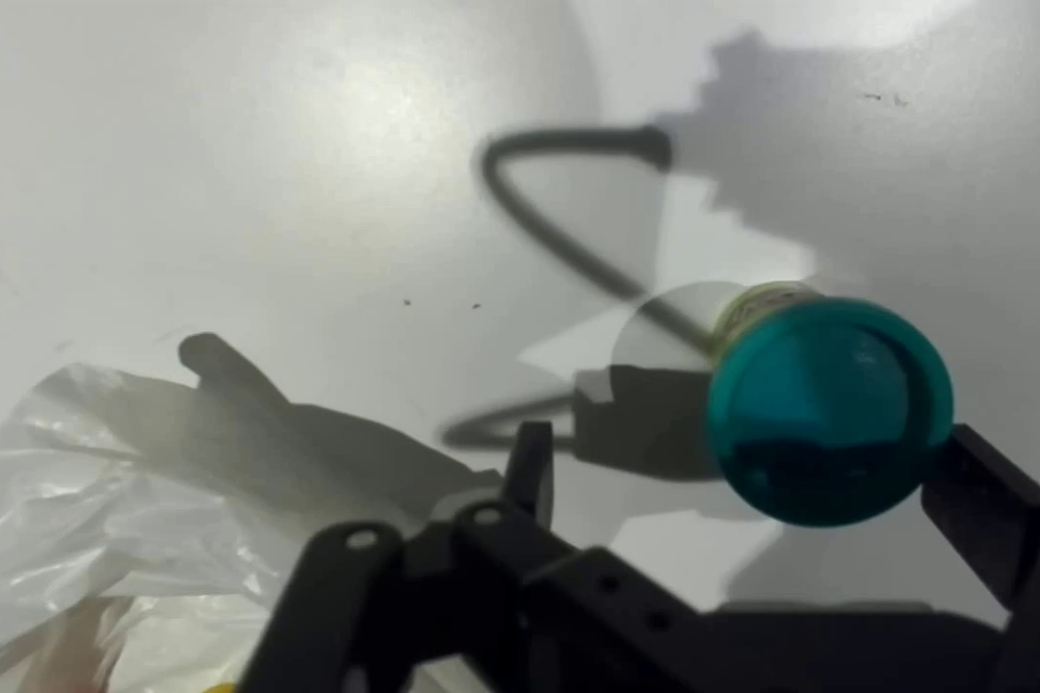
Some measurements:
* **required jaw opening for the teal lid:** 2.0 inches
